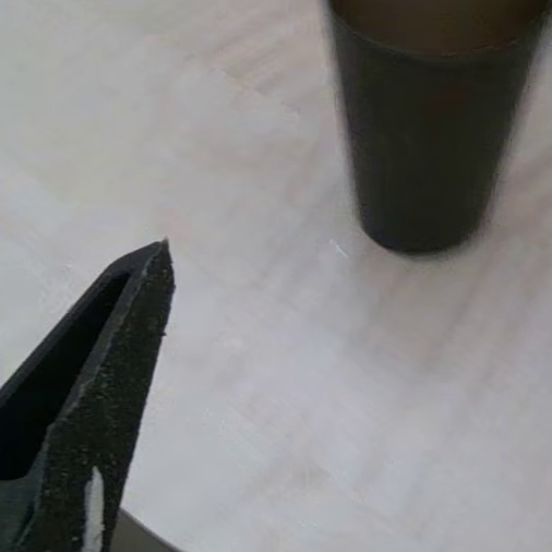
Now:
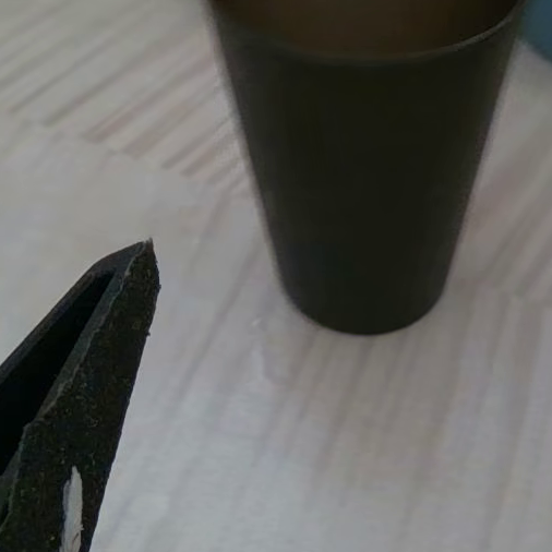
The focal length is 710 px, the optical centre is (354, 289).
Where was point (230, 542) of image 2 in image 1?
[281, 380]
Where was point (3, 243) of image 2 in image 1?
[157, 146]
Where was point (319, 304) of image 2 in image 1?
[377, 228]
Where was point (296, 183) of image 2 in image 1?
[367, 131]
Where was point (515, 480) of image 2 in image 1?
[496, 380]
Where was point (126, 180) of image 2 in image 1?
[254, 111]
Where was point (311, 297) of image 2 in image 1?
[372, 222]
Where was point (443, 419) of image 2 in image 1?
[453, 328]
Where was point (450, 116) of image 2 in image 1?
[476, 98]
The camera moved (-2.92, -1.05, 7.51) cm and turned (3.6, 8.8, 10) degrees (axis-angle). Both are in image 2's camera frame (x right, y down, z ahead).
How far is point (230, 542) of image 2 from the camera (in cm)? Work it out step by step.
In image 1: (281, 380)
Lens distortion: small
Corrected for the turn = (281, 380) rotated by (-3.6, -8.8, -10) degrees = (189, 450)
Shift in y = 450 - 542 = -92 px
Pixels from centre = 450 - 289 = 161 px
Depth = (focal length × move down - pixels from centre × move ahead) / shift = (710 × (-1.05) - 161 × 7.51) / (-92) = (-745.5 - 1209.11) / (-92) = -1954.61 / (-92) = 21.2 cm
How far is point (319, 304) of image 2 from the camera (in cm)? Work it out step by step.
In image 1: (377, 228)
Lens distortion: small
Corrected for the turn = (377, 228) rotated by (-3.6, -8.8, -10) degrees = (261, 279)
Shift in x = 261 - 319 = -58 px
Pixels from centre = 261 - 354 = -93 px
Depth = (focal length × move right - pixels from centre × move ahead) / shift = (710 × (-2.92) - (-93) × 7.51) / (-58) = (-2073.2 - (-698.43)) / (-58) = -1374.77 / (-58) = 23.7 cm
